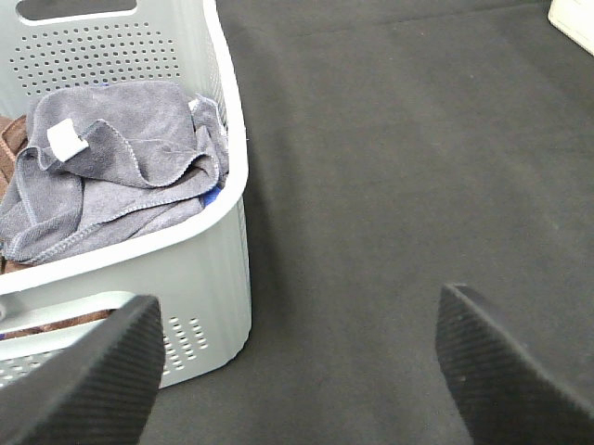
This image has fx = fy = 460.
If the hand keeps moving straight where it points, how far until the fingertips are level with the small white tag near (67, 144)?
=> 26.6 centimetres.
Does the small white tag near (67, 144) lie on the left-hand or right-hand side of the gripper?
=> Left.
